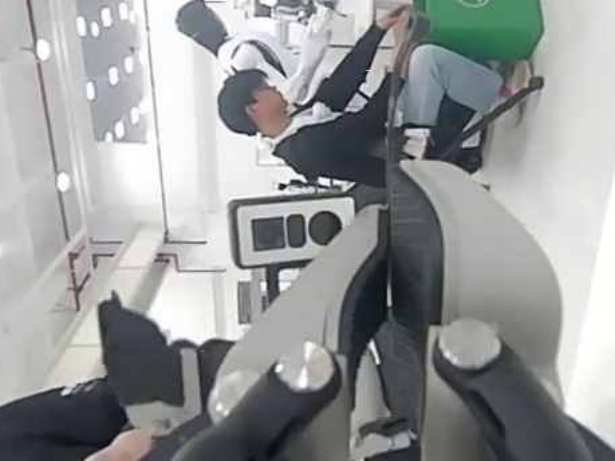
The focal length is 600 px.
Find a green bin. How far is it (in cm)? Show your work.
Location: (485, 12)
Edges: (414, 3), (541, 19)
Size in the image = sqrt((541 - 414)**2 + (19 - 3)**2) = 128 px
Physical size ~ 48.9 cm
Distance = focal length * physical size / size in the image = 600 * 48.9 / 128 = 229.2 cm
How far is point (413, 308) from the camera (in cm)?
11.0
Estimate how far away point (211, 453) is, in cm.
7.3
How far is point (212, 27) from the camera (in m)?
2.794
